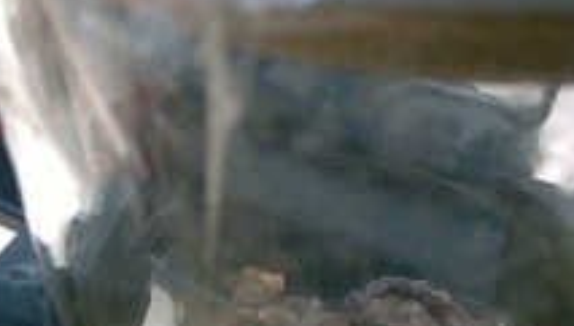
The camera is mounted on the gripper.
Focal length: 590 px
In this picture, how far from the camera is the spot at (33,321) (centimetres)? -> 7.0cm.
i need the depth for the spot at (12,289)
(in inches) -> 2.7in.
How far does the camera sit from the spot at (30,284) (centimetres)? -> 7.0cm.
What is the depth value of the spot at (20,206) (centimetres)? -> 24.8cm.
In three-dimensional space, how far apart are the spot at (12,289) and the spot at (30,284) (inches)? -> 0.1in.
